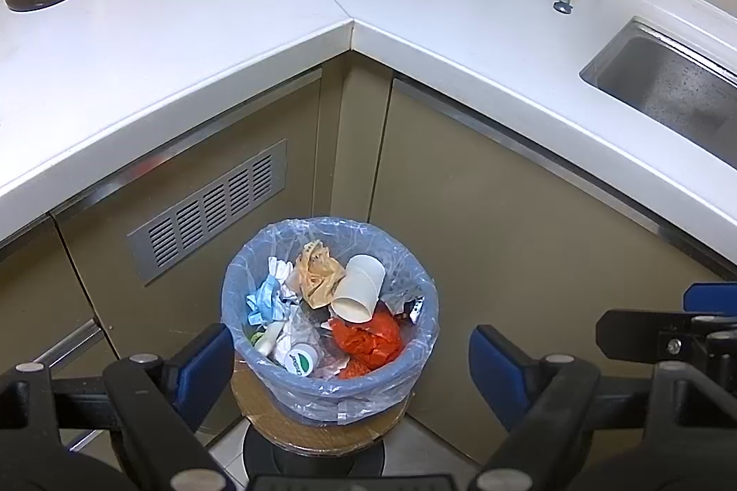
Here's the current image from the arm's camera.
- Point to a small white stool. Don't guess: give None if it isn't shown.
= None
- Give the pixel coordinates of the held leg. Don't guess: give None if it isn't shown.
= None
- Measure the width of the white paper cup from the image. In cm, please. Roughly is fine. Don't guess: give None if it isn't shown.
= 5
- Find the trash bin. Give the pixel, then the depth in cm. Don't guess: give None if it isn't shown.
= <329, 324>, 57 cm
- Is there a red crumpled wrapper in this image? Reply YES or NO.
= YES
